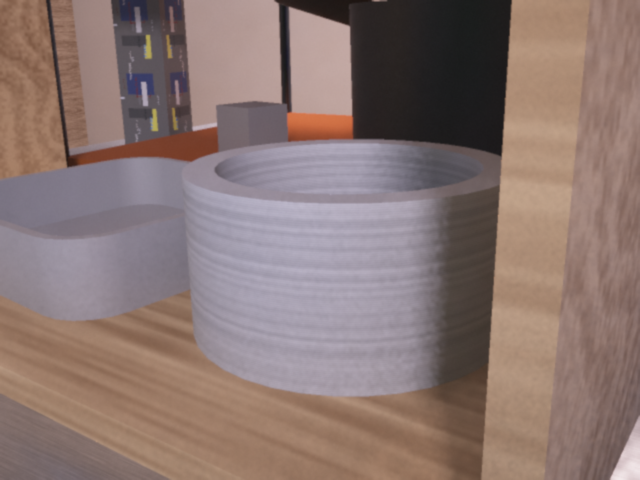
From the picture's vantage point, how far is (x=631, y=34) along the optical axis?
9.6 centimetres

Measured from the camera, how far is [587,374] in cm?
10.8

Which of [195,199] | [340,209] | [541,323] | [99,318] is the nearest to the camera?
[541,323]

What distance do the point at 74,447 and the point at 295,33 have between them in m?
3.780

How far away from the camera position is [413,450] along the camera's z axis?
142 mm

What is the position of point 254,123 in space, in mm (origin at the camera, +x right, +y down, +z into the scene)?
(-43, -76, 440)

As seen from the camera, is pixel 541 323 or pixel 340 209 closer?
pixel 541 323

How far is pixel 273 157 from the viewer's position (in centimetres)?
22.4

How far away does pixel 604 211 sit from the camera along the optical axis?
3.92 inches

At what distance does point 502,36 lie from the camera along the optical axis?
32.4 centimetres

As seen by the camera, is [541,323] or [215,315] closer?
[541,323]

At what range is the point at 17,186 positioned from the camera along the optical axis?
11.54 inches

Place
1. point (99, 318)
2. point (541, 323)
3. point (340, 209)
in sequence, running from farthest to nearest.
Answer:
point (99, 318) > point (340, 209) > point (541, 323)

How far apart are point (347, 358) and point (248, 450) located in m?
0.032

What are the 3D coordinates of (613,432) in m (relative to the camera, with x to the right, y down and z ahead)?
(0.061, 0.040, 0.140)

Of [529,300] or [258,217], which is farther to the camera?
[258,217]

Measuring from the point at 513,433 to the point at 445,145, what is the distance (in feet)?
0.462

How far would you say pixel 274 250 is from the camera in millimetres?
157

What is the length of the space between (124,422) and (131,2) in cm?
47.6

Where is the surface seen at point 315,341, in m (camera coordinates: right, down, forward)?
(-0.001, 0.024, 0.161)

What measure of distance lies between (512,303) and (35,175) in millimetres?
259

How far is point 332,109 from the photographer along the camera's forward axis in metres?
3.759
